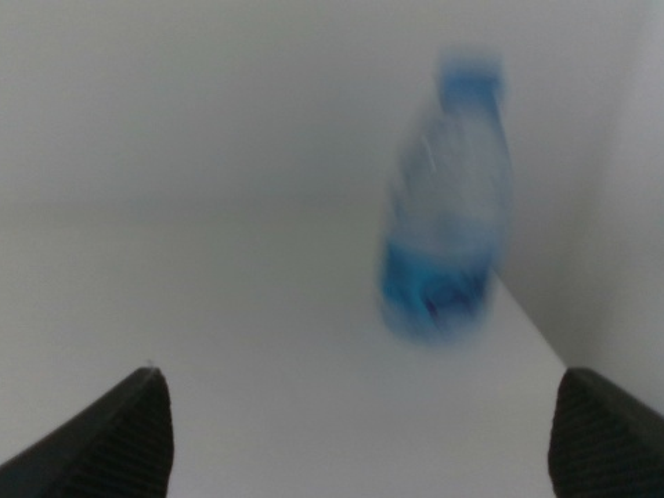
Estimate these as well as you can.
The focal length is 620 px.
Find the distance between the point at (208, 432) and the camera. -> 29.1 cm
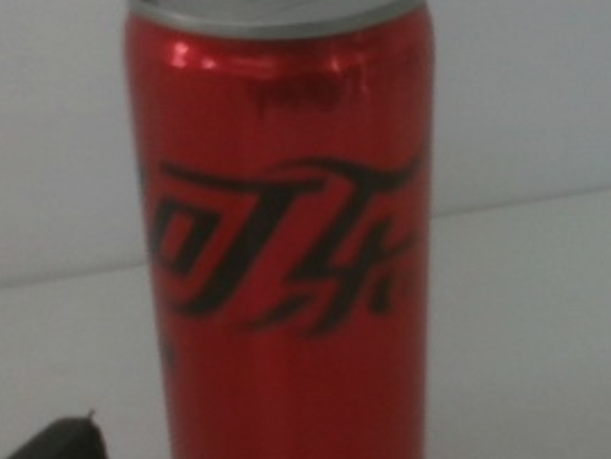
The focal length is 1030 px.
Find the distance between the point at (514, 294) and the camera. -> 36.1 cm
